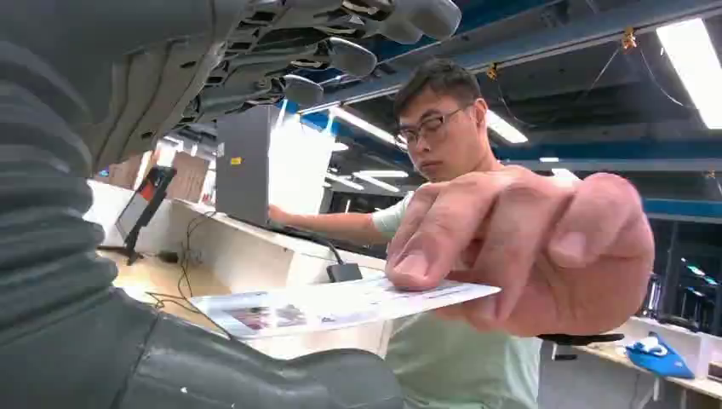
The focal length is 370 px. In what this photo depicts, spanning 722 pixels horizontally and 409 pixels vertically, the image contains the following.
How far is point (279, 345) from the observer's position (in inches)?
19.97

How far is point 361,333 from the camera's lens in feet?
1.916

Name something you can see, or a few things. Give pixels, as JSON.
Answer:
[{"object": "card", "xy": [340, 302]}]

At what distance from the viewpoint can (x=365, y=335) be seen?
0.588 m
